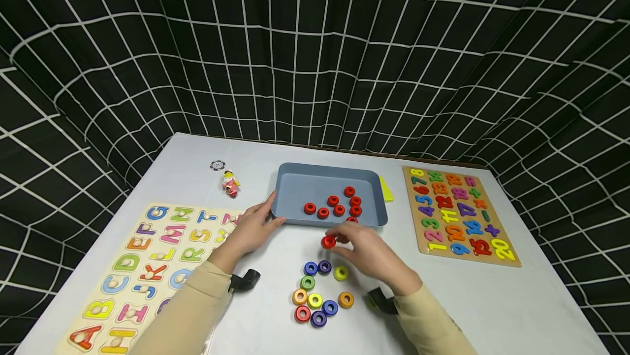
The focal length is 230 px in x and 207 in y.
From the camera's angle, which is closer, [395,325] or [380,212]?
[395,325]

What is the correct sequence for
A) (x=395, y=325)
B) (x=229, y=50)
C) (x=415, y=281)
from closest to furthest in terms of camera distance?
(x=415, y=281) → (x=395, y=325) → (x=229, y=50)

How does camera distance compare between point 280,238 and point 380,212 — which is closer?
point 280,238

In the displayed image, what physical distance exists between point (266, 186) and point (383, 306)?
0.388 metres

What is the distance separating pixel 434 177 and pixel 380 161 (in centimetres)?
16.4

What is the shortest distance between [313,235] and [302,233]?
0.090ft

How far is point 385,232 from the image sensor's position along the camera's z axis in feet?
1.830

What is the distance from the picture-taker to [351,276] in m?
0.479

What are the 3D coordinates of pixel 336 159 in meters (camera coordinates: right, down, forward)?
(0.081, -0.058, 0.700)

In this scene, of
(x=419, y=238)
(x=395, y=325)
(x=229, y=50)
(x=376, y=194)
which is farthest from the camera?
(x=376, y=194)

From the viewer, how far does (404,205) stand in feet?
2.008

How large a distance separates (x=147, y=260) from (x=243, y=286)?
0.652 ft

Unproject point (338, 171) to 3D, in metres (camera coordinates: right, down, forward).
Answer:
(0.081, -0.020, 0.660)

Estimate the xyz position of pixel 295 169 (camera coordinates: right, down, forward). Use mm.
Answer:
(-40, -24, 644)

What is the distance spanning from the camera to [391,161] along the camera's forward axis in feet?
2.393

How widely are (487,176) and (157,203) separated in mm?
910

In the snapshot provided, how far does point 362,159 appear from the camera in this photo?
0.723 m

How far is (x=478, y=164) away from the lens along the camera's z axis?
2.515 feet

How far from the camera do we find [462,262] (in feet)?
1.702

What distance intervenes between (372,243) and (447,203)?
1.207ft

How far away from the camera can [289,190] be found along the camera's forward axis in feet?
1.981

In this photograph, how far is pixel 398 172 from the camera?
2.257ft

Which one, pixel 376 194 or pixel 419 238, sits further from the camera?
pixel 376 194
